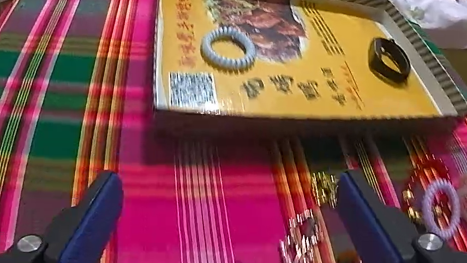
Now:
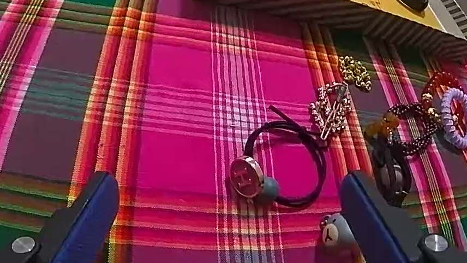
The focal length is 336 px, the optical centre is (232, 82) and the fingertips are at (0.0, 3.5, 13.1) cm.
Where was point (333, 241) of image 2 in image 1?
out of view
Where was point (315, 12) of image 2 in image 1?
[283, 132]
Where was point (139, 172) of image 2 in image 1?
out of view
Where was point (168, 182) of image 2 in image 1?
out of view
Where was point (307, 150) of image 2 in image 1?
out of view
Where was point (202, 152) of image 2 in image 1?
out of view
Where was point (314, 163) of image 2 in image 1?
out of view
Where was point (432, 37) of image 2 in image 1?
[416, 122]
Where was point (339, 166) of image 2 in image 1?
out of view
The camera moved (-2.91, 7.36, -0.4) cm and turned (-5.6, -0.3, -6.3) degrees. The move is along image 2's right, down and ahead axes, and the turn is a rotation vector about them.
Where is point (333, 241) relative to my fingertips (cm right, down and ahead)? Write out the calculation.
In image 1: out of view, so can't triangulate
Depth by eye ≈ 14.3 cm
Right of the camera ≈ 4.9 cm
Down from the camera ≈ 7.6 cm
Offset = (right, down, depth) - fingertips = (4.9, 7.6, 14.3) - (0.0, 3.5, 13.1) = (4.9, 4.1, 1.2) cm
Would the fingertips close on that exact spot? no
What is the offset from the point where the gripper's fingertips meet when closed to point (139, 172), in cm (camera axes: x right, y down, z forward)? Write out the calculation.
In image 1: out of view, so can't triangulate
Depth by eye ≈ 15.4 cm
Right of the camera ≈ -4.5 cm
Down from the camera ≈ 4.3 cm
Offset = (right, down, depth) - fingertips = (-4.5, 4.3, 15.4) - (0.0, 3.5, 13.1) = (-4.5, 0.8, 2.3) cm
Would the fingertips close on that exact spot? no
